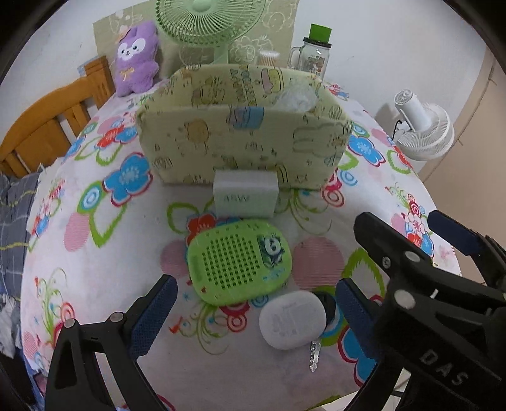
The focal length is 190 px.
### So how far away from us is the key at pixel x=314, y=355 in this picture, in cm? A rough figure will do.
14 cm

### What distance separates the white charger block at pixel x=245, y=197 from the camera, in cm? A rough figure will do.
17 cm

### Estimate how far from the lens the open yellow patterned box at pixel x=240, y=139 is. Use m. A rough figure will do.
0.15 m

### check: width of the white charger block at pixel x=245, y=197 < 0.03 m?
No

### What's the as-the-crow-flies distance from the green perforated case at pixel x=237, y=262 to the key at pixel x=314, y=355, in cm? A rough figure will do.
11 cm

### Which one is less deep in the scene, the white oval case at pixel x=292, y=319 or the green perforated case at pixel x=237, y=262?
The white oval case

